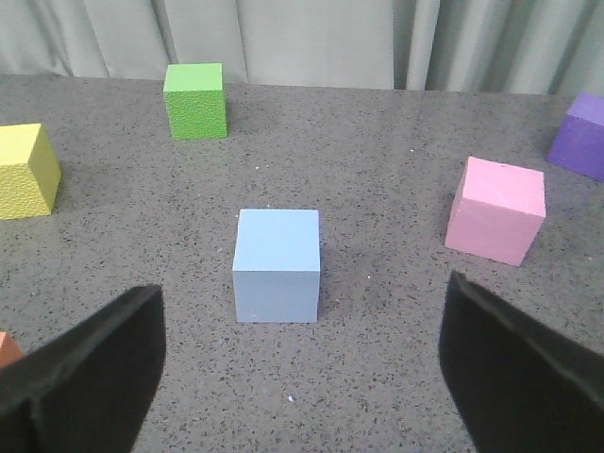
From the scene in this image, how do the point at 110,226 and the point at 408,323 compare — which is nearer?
the point at 408,323

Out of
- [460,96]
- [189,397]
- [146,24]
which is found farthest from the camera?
[460,96]

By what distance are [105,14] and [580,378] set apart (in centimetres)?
62.1

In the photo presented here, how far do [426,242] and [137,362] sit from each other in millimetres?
351

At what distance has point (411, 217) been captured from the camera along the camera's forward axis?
43.6 centimetres

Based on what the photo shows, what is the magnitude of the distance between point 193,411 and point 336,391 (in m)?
0.093

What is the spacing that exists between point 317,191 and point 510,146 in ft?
0.770

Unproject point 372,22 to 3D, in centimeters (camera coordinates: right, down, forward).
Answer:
(8.5, -22.3, 56.7)

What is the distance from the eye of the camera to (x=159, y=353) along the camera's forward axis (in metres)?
0.102

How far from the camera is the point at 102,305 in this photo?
356mm

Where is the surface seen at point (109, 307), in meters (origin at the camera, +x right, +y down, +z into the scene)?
(-0.037, 0.020, 0.090)

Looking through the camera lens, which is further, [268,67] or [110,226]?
[268,67]

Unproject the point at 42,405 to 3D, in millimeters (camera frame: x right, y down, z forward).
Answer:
(-35, 27, 63)

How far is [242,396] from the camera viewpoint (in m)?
0.306

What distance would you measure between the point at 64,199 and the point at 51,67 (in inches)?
10.54

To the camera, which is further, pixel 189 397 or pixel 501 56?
pixel 501 56

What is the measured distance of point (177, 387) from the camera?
0.310 metres

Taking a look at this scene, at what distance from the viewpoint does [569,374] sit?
0.069m

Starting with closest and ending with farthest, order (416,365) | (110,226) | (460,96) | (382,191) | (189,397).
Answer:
(189,397)
(416,365)
(110,226)
(382,191)
(460,96)

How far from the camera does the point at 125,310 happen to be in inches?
3.52

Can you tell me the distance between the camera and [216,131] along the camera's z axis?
1.708 feet

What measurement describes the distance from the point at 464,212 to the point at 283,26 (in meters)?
0.343

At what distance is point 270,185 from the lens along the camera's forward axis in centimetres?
46.6
